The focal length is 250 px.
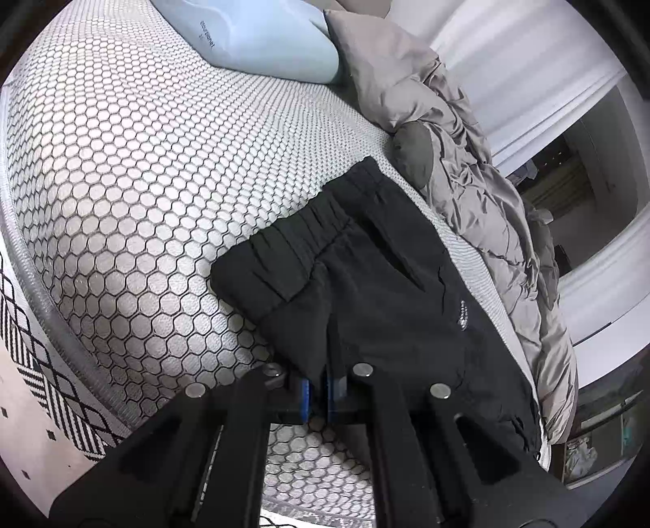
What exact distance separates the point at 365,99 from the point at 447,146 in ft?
0.859

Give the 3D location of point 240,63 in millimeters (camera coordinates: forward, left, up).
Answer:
(291, 121, 306)

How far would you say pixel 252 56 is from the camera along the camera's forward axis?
0.296 meters

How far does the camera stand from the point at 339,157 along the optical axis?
37.1cm

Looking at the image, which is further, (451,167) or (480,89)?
(480,89)

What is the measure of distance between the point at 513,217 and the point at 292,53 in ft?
3.065

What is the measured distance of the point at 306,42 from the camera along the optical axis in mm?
363

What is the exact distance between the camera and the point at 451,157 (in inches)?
23.74

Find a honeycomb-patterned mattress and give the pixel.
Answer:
(142, 183)

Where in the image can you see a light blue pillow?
(264, 41)

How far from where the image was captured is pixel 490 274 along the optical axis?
29.84 inches

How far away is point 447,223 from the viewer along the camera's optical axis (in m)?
0.602

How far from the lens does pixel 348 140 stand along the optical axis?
0.432 m

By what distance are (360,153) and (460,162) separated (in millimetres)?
442

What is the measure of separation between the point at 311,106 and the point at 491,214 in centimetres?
66.1

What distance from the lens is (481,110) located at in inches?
54.70

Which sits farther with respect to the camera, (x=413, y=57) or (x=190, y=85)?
(x=413, y=57)

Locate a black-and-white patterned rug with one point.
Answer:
[41,345]

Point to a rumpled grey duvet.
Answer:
[467,163]

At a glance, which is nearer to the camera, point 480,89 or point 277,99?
point 277,99

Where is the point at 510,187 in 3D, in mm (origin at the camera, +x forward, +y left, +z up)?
(736, -747, 277)

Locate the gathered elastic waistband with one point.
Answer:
(293, 244)
